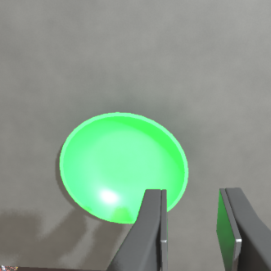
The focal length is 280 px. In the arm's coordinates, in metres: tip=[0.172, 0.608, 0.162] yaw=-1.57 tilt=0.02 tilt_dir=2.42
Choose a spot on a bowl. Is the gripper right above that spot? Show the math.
Bowl: at (121, 165)
Where the gripper would land: (181, 107)
Gap right in the picture ≈ -0.061 m
Gap up in the picture ≈ -0.057 m
Picture right, in the arm's axes = (cos(yaw), sin(yaw)) = (cos(-1.57), sin(-1.57)) = (0.001, -1.000)
Picture up, in the arm's axes = (-sin(yaw), cos(yaw)) = (1.000, 0.001)
Move = gap right * picture right + gap up * picture up = -0.061 * (0.001, -1.000) + (-0.057) * (1.000, 0.001) = (-0.057, 0.061) m
Goal = tip + move = (0.172, 0.608) + (-0.057, 0.061) = (0.115, 0.669) m
Length of the move = sqrt((-0.057)^2 + 0.061^2) = 0.083 m
Lined up (within 0.02 m)? 0.083 >= 0.02, so no
